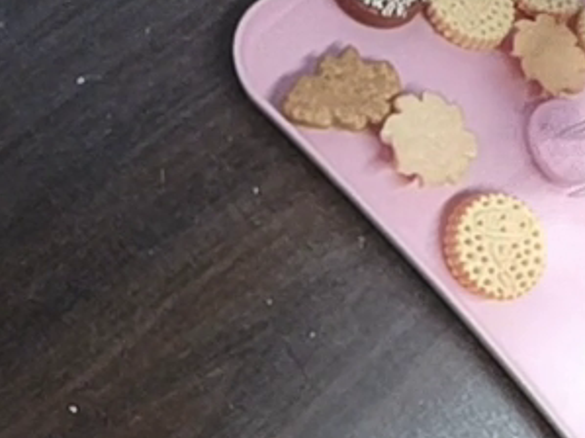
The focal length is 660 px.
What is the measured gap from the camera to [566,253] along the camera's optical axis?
0.30 metres

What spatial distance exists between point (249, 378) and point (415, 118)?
13.2 centimetres

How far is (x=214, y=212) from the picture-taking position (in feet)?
0.90

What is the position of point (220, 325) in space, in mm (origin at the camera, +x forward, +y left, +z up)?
(263, 29, -43)

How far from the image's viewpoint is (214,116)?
11.11 inches

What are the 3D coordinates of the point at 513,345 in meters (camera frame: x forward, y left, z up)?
(0.284, -0.101, -0.055)

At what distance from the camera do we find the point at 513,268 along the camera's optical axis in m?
0.28

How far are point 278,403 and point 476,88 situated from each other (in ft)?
0.57

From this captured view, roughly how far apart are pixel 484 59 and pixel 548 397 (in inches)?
6.42

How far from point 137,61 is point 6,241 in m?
0.10

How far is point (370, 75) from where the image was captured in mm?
286

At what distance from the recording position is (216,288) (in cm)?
26.6

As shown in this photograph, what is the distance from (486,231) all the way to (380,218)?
4.9 cm

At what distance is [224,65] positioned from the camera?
28.8cm

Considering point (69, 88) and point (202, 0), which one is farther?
point (202, 0)

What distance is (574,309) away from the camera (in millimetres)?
294

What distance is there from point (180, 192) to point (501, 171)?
14.8 centimetres

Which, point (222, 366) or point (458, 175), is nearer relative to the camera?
point (222, 366)

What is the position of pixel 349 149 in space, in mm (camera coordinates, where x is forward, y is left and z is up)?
(286, -25, 30)

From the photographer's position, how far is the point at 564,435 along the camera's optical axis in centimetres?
27.3

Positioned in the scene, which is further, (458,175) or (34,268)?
(458,175)
